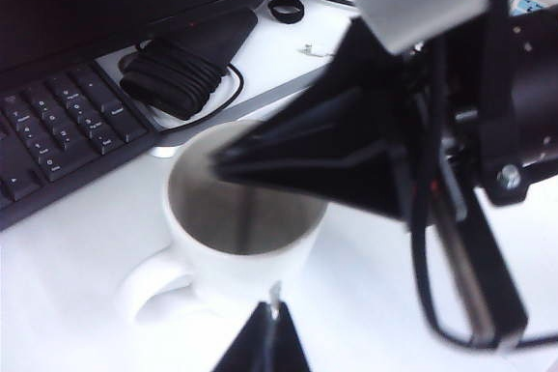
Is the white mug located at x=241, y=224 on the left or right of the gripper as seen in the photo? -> I'd say left.
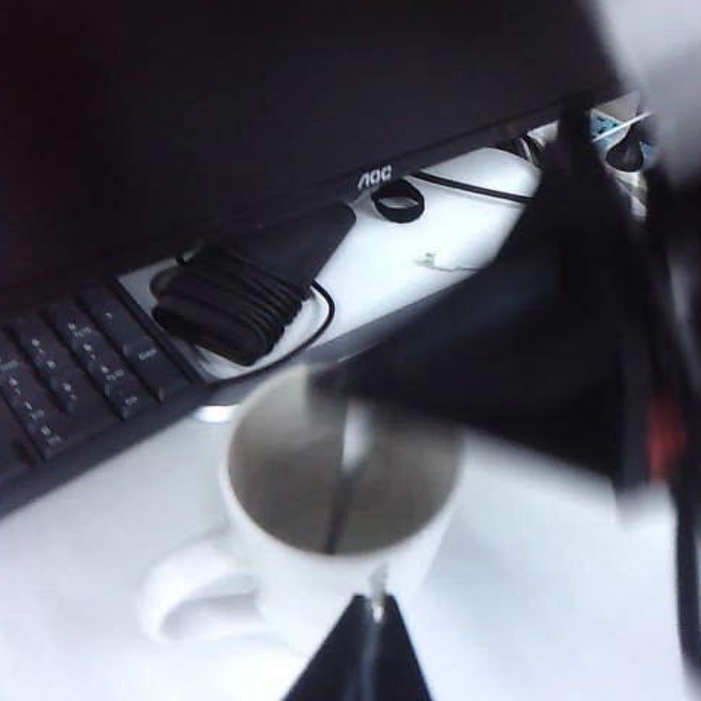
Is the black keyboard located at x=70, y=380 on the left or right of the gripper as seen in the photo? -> I'd say left.
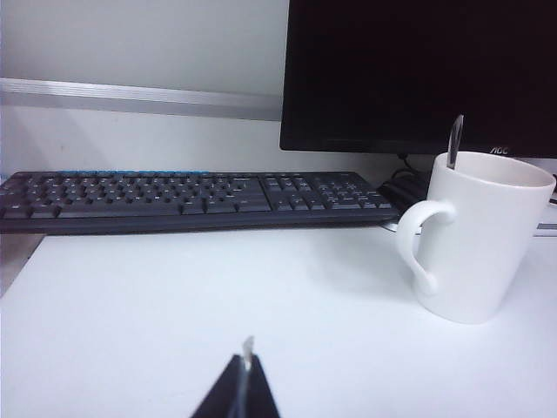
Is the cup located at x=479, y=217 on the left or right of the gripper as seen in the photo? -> I'd say right.
